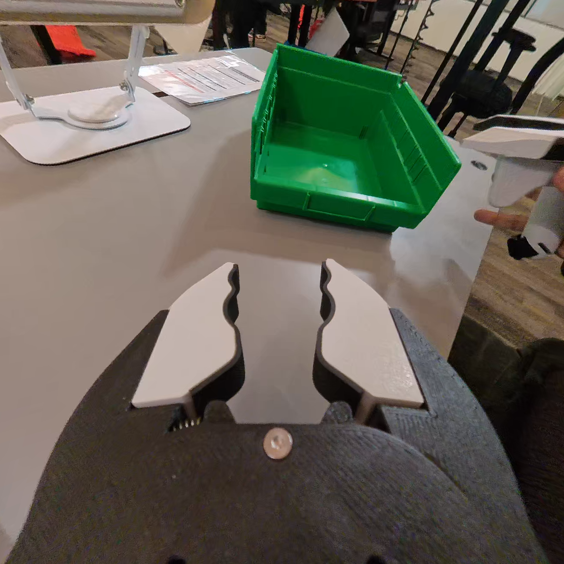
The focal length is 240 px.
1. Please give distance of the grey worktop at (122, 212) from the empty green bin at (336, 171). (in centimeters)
30.9
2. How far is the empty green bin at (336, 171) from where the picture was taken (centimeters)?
38.3
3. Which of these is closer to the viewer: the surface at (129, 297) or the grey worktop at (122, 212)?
surface at (129, 297)
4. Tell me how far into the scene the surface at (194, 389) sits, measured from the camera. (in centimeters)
6.4
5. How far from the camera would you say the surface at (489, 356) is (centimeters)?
30.1
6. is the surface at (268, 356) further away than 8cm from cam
yes
